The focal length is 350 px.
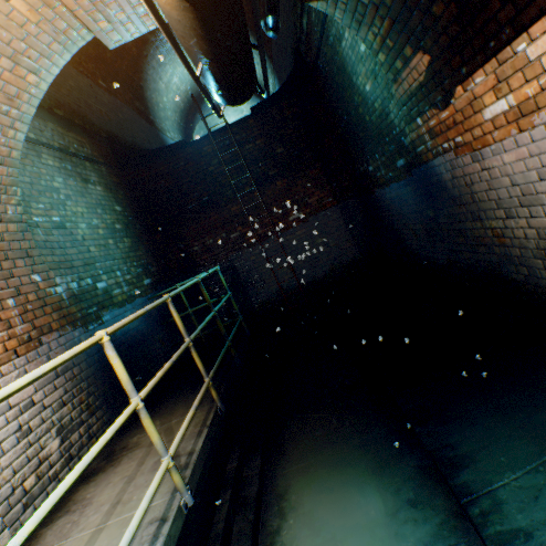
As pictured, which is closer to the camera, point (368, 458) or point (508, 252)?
point (508, 252)

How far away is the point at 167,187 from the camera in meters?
8.20

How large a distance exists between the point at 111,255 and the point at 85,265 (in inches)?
31.4

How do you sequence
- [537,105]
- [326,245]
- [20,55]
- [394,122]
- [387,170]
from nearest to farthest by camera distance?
[537,105] < [20,55] < [394,122] < [387,170] < [326,245]

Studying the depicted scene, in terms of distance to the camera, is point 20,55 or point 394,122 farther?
point 394,122

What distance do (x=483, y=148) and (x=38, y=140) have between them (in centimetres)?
574

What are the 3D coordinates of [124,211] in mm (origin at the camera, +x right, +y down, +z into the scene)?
(-2907, -1221, 7046)

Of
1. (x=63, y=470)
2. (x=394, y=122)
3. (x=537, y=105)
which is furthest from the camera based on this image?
(x=394, y=122)

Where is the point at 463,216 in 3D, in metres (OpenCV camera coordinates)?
(2.06, -0.62, 3.71)

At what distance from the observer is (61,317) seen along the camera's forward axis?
13.6 ft

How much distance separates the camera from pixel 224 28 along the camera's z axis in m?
2.07

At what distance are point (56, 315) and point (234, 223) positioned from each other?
4.74 m

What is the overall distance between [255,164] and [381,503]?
6891mm

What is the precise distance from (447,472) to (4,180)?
4776 mm

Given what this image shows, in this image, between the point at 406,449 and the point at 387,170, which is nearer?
the point at 406,449

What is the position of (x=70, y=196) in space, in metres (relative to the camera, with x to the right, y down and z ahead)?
(-3.05, -1.17, 5.45)

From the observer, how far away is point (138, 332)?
5660 mm

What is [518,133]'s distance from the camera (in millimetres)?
2402

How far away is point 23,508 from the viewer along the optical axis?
2.92 meters

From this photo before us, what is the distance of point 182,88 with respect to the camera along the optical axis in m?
15.2

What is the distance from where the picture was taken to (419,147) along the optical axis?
3.95 meters

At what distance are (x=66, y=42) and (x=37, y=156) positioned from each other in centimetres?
224

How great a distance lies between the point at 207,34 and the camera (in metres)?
2.06
